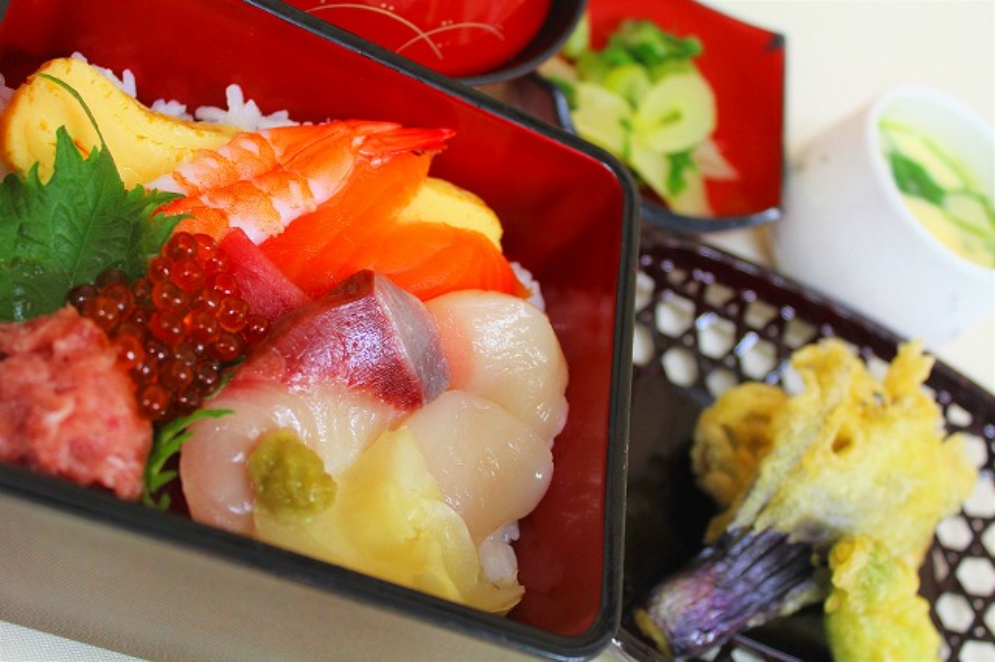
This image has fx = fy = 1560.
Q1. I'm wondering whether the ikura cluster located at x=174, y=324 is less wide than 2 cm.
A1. no

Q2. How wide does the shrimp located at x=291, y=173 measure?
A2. 2.5 cm

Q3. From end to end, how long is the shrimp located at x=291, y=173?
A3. 8.5 cm

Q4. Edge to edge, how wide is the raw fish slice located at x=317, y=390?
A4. 3.8 cm

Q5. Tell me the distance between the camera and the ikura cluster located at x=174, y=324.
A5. 38.3 cm

